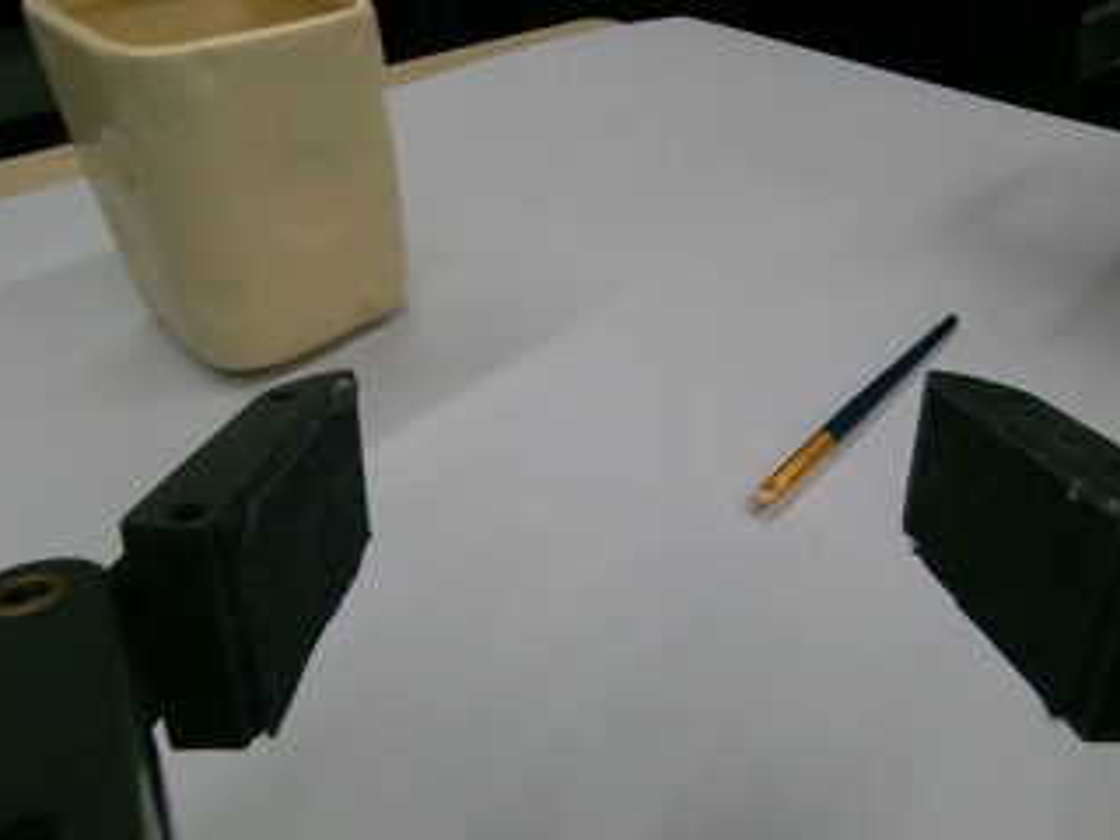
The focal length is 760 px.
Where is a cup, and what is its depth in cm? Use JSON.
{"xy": [239, 166], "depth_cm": 21.8}
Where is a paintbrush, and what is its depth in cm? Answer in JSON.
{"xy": [855, 411], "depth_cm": 26.3}
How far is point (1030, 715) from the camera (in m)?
0.190
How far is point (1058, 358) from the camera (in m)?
0.306
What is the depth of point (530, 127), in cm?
45.3
